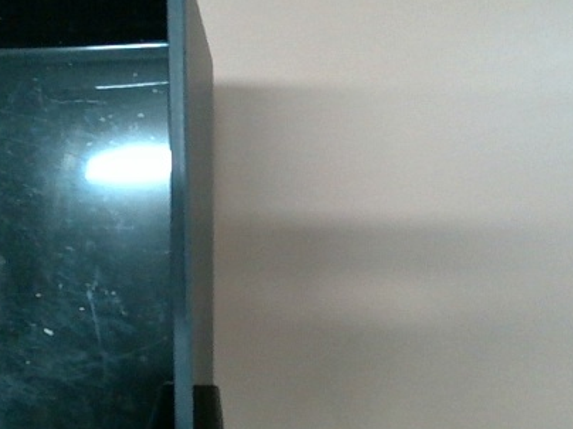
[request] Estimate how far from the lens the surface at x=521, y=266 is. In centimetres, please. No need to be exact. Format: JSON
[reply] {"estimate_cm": 34}
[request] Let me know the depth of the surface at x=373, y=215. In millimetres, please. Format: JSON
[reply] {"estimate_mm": 321}
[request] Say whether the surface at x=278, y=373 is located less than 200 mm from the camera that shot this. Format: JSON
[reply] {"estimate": false}
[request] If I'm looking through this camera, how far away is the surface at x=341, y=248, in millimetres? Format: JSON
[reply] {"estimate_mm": 321}
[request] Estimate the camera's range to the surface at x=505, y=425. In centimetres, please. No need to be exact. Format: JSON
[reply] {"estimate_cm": 35}
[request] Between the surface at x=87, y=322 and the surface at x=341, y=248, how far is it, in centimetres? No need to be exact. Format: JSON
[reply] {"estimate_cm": 16}
